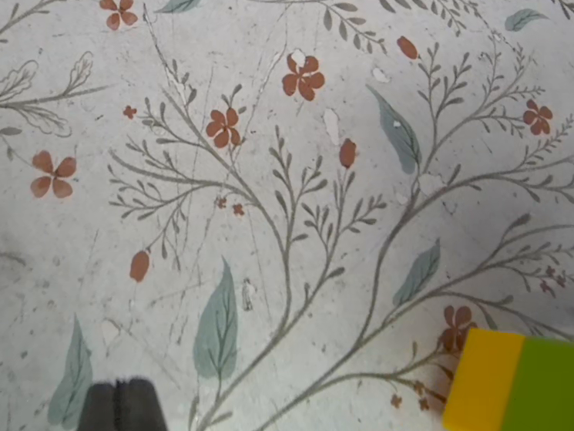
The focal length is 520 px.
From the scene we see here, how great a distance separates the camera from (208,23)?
0.166m

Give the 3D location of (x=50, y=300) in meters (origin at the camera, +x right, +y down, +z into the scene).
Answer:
(-0.065, 0.023, 0.138)

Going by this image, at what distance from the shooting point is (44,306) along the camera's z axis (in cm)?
13.7

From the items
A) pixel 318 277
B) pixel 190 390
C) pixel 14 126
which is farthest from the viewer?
pixel 318 277

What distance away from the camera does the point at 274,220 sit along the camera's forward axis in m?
0.175

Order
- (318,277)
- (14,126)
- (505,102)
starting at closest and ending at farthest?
(14,126) < (318,277) < (505,102)

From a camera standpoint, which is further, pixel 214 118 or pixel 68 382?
pixel 214 118

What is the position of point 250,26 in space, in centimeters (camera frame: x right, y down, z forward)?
(-1.2, -6.0, 17.4)

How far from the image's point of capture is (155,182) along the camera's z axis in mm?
155

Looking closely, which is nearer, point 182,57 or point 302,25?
point 182,57

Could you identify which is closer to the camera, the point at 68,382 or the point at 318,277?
the point at 68,382

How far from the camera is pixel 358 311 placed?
0.617 ft

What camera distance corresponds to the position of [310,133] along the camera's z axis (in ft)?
0.601

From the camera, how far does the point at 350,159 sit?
190mm

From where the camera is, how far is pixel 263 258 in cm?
17.2

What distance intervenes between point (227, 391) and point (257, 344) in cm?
1.6

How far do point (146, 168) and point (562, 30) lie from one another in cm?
19.0

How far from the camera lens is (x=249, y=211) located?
0.559 feet

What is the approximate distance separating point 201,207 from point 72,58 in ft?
0.193

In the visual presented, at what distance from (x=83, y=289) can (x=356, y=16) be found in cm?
13.2

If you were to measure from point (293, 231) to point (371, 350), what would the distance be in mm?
43

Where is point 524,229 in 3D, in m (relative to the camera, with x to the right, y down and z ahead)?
(0.082, 0.002, 0.225)

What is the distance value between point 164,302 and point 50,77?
7.1 cm
